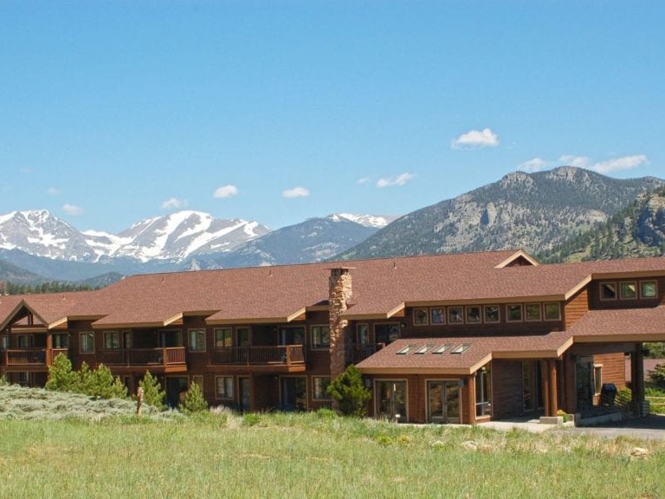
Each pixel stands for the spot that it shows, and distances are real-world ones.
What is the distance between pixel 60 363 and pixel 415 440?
25768 millimetres

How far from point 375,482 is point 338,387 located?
63.5ft

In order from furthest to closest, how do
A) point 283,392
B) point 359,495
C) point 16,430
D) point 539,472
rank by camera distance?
point 283,392, point 16,430, point 539,472, point 359,495

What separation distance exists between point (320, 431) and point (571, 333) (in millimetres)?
11439

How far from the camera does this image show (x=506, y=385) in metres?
40.3

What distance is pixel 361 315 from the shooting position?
137 ft

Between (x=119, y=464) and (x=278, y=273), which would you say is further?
(x=278, y=273)

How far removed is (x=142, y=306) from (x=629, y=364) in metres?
38.5

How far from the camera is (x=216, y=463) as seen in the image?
76.3 feet

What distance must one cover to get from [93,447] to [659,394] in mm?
34531

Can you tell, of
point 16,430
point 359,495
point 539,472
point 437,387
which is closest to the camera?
point 359,495

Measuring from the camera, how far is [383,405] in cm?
4019

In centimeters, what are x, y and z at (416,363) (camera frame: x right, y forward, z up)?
(310, 3844, -418)

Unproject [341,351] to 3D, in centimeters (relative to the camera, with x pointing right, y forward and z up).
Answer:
(37, 4297, -417)

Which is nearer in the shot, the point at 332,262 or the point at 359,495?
the point at 359,495

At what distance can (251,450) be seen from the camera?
26206mm

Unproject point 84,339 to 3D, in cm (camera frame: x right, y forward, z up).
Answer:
(-1277, 5429, -462)

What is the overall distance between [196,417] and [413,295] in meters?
10.5

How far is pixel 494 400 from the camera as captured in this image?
3941 centimetres

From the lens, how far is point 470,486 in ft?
66.2

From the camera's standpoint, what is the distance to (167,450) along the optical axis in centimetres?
2603

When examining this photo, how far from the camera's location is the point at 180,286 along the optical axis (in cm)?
5409

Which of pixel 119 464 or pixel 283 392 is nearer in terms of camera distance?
pixel 119 464
